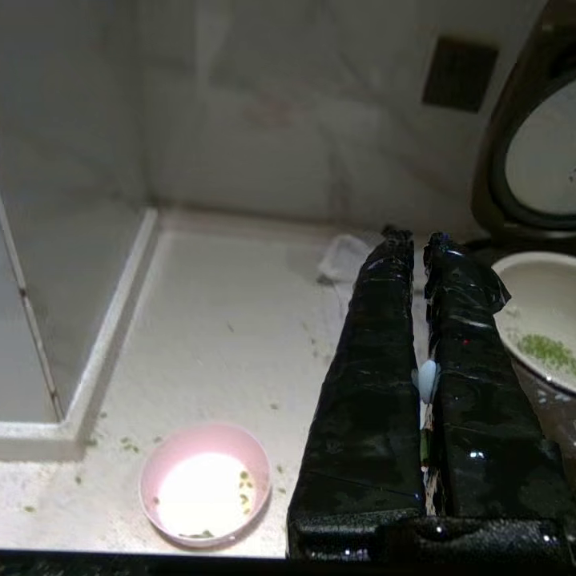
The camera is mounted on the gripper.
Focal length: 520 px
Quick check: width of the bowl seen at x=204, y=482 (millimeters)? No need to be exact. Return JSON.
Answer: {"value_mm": 118}
